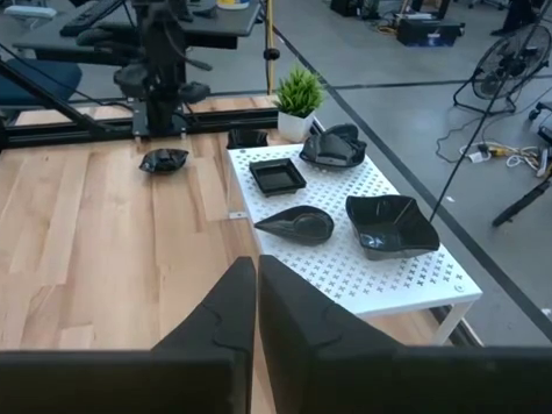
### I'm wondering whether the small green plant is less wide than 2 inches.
no

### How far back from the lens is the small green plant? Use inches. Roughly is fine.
32 inches

